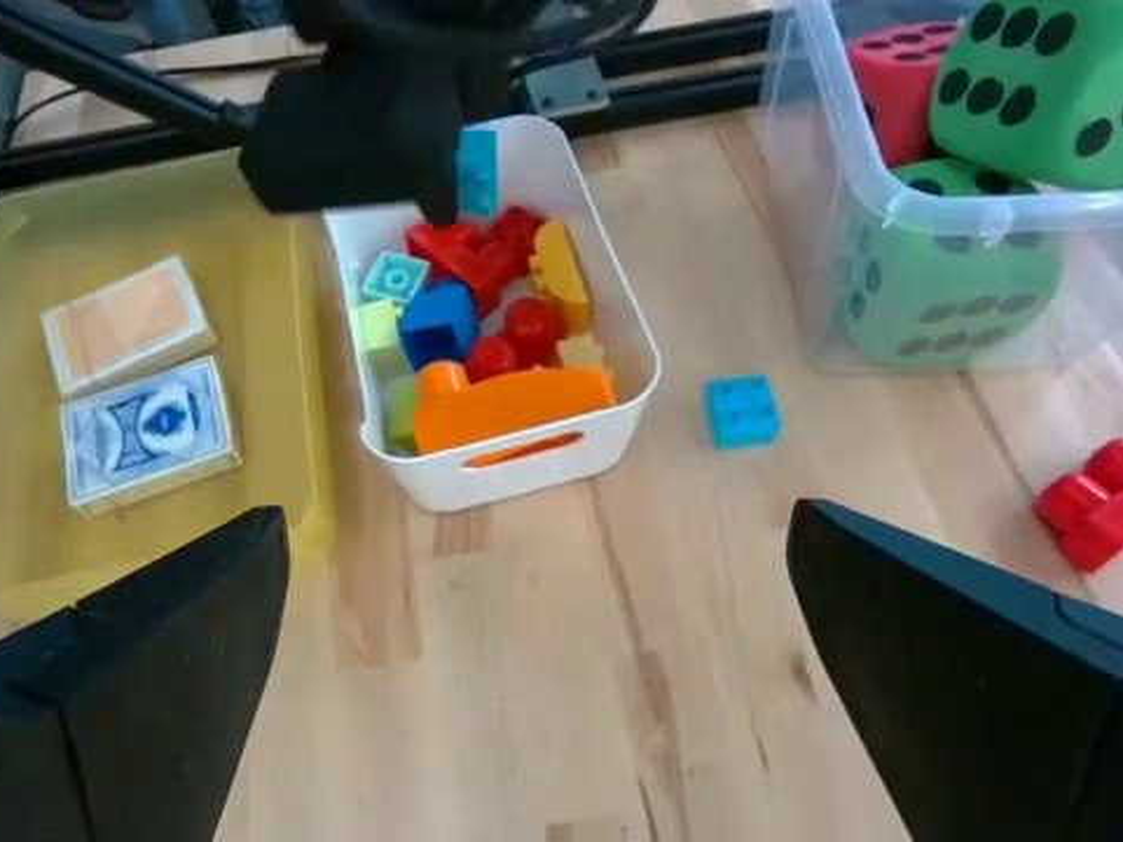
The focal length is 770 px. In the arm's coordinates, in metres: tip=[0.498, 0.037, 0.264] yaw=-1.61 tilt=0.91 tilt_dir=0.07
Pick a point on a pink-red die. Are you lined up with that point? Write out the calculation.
Pink-red die: at (911, 73)
Where the gripper would land, going straight down: (597, 768)
Offset right in the picture ≈ 0.187 m
Offset up in the picture ≈ 0.312 m
Picture right, in the arm's axes = (cos(yaw), sin(yaw)) = (cos(-1.61), sin(-1.61)) = (-0.039, -0.999)
Picture up, in the arm's axes = (-sin(yaw), cos(yaw)) = (0.999, -0.039)
Move = offset right × picture right + offset up × picture up = 0.187 × (-0.039, -0.999) + 0.312 × (0.999, -0.039) = (0.304, -0.199) m
New position = tip + move = (0.498, 0.037) + (0.304, -0.199) = (0.802, -0.162) m
Length of the move = √(0.304² + (-0.199)²) = 0.363 m
Lined up (within 0.02 m)? 0.363 ≥ 0.02, so no
